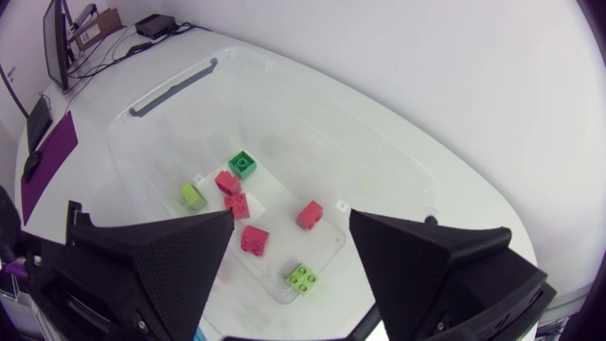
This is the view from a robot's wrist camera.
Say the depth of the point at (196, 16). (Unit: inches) 24.5in.
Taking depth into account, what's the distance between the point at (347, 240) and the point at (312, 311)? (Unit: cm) 11.5cm.
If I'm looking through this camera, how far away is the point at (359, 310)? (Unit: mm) 235mm.
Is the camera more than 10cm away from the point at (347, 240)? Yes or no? Yes.
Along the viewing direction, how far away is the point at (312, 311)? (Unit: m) 0.234m.
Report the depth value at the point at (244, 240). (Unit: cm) 25.5cm.
